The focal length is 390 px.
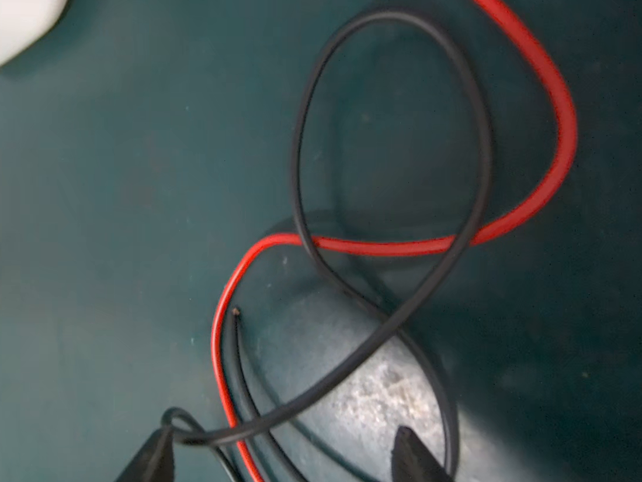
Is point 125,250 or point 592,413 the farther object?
point 125,250

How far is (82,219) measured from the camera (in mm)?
192

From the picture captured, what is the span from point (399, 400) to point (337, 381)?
2.0 cm

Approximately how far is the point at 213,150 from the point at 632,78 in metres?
0.12

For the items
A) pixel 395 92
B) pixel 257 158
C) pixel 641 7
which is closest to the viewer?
pixel 641 7

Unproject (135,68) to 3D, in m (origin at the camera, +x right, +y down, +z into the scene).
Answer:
(-0.079, -0.069, 0.158)

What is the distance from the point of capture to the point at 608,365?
0.10 metres

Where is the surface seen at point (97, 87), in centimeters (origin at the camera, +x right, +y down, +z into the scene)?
(-10.5, -6.8, 17.2)

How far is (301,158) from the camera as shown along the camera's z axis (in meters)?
0.13

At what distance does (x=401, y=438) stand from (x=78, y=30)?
20.7 centimetres

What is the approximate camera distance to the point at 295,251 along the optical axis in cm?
13.2

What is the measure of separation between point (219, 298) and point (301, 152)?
6.4 cm

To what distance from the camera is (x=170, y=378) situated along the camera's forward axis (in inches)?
6.80

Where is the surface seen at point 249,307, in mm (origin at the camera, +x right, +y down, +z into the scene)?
(-27, 23, 145)

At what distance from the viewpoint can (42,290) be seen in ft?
0.73

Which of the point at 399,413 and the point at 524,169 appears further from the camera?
the point at 399,413

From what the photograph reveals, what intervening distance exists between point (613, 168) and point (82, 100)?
0.678 ft

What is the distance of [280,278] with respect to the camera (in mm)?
136

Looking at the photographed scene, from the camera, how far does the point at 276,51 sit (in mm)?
125

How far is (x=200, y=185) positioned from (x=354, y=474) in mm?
109

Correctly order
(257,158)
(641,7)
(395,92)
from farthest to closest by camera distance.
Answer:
1. (257,158)
2. (395,92)
3. (641,7)

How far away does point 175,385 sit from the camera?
17.2 centimetres
